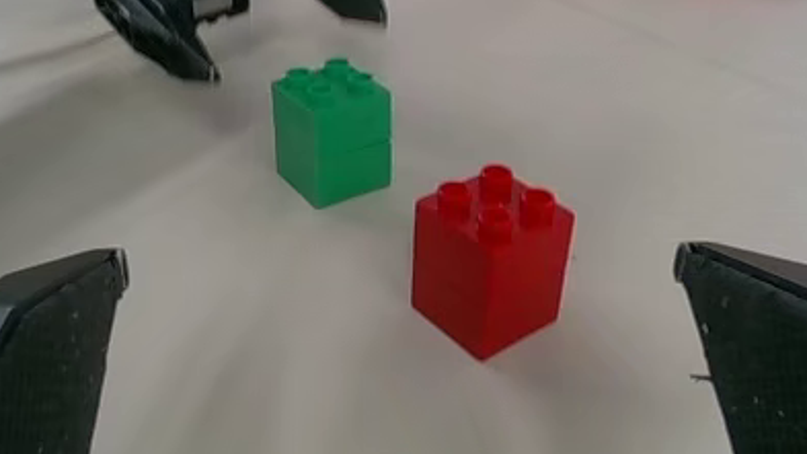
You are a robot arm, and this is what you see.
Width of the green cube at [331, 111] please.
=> Close to 41 millimetres.
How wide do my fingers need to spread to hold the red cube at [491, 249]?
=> Around 41 millimetres, I'd say.
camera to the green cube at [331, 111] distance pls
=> Maybe 270 millimetres.
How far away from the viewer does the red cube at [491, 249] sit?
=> About 202 millimetres from the camera.
